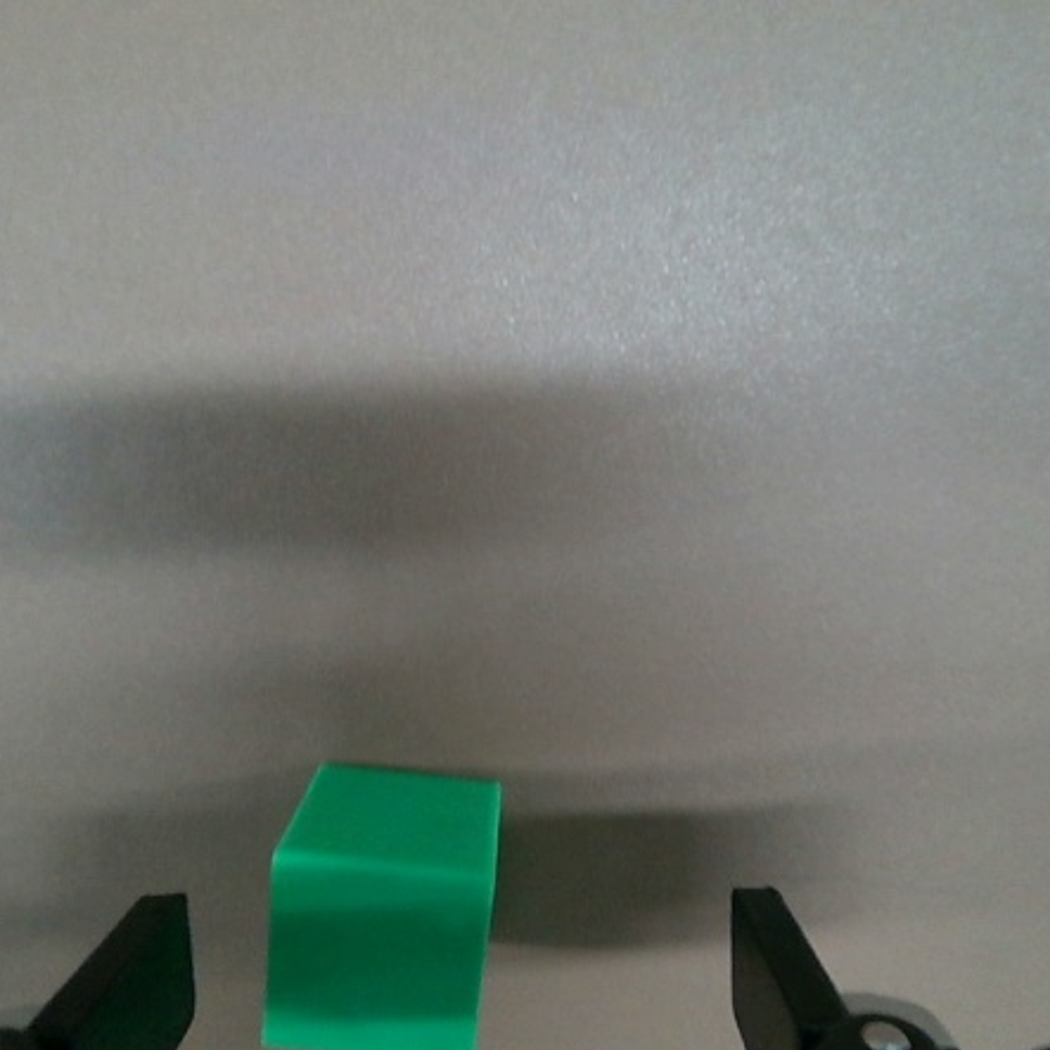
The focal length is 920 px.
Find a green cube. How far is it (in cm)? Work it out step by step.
Pixel: (382, 878)
Edge pixels: (271, 902), (488, 924)
Span in the image = √((488 - 271)² + (924 - 902)²) = 218 px
Real span ≈ 3.4 cm
Distance from the camera = focal length · real span / span in the image = 920 · 3.4 / 218 = 14.3 cm
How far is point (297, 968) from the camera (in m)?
0.146
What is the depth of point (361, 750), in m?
0.171
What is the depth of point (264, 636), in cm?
16.6
